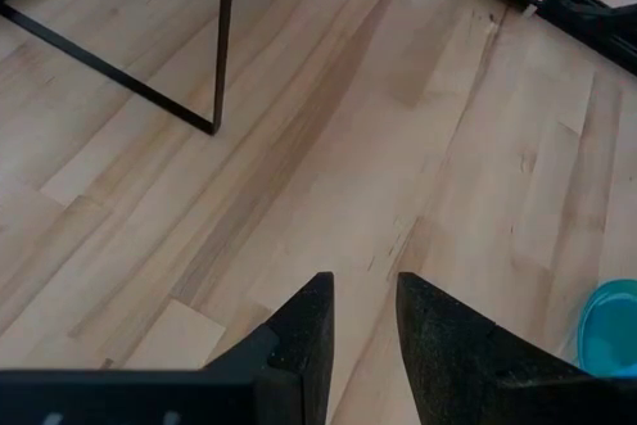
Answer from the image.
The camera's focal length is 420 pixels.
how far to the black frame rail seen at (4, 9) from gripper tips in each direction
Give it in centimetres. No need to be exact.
left by 28; up by 10; forward by 27
